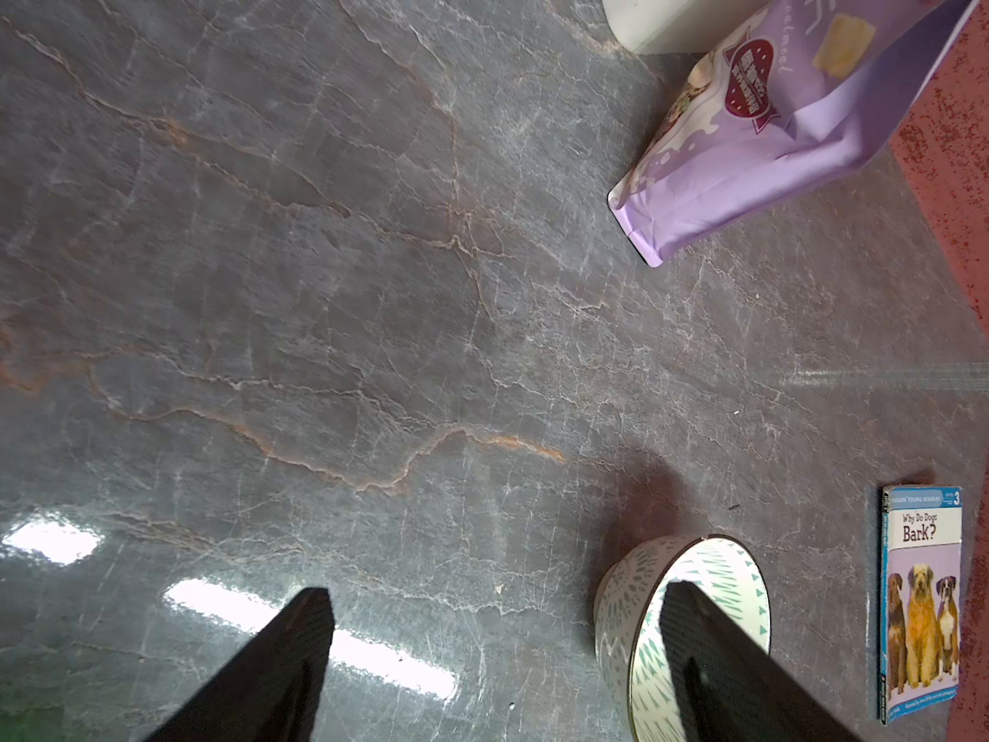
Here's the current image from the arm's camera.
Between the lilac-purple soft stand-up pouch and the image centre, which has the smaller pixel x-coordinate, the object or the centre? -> the centre
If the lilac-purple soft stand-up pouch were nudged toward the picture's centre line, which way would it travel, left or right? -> left
